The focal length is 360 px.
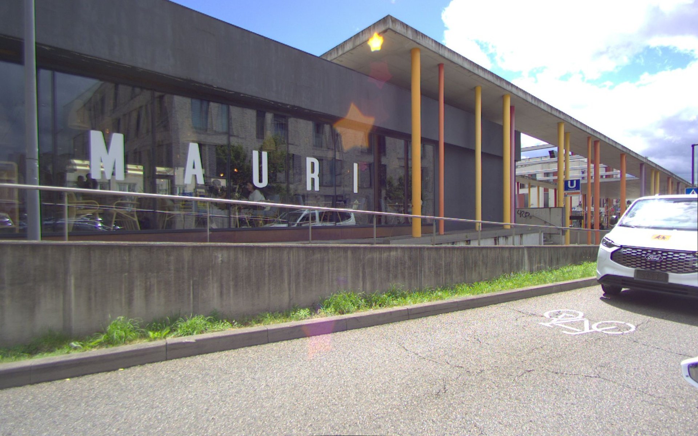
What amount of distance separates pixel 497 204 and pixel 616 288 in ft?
31.7

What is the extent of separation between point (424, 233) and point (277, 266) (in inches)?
284

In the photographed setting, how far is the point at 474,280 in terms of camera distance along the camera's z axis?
722 cm

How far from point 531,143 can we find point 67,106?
25.9 meters

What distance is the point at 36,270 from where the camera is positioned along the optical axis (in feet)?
12.0

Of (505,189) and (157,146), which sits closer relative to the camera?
(157,146)

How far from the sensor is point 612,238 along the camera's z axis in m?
6.44

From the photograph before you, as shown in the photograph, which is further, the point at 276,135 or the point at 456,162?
the point at 456,162

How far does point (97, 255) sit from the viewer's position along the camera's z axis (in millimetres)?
3895

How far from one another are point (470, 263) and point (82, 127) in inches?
325

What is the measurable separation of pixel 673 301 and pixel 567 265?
2.78m

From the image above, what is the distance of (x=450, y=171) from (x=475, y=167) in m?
0.93

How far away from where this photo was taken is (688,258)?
556cm

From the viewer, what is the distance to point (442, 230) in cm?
1283

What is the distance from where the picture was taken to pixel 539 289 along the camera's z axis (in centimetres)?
670

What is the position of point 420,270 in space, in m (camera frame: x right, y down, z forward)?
(1.24, 0.87, 6.48)

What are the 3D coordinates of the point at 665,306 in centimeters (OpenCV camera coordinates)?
(525, 137, 598)

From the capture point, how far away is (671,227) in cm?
609

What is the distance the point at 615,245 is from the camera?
6.39 metres

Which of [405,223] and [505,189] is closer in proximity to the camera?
[405,223]

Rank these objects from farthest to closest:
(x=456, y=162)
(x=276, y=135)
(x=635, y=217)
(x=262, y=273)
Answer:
(x=456, y=162) > (x=276, y=135) > (x=635, y=217) > (x=262, y=273)

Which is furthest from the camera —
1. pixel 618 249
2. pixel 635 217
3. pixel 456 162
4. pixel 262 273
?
pixel 456 162

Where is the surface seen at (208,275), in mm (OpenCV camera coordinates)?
(-1780, 661, 4465)
